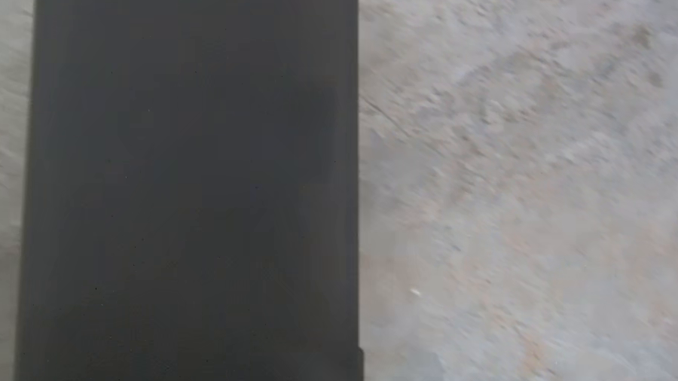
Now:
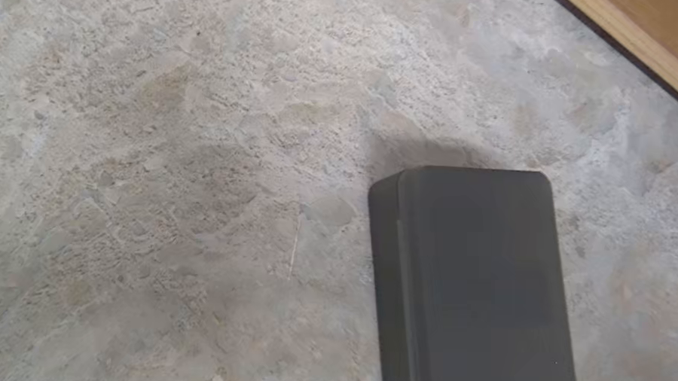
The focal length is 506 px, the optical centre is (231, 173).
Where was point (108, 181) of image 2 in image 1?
out of view
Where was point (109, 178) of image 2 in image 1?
out of view
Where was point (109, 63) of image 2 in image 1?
out of view
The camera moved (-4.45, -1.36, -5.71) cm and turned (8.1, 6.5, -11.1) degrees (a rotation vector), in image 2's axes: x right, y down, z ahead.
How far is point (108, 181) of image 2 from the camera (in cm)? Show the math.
In image 1: out of view, so can't triangulate
Depth ≈ 16.1 cm
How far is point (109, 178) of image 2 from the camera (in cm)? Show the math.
In image 1: out of view, so can't triangulate
Depth ≈ 16.1 cm
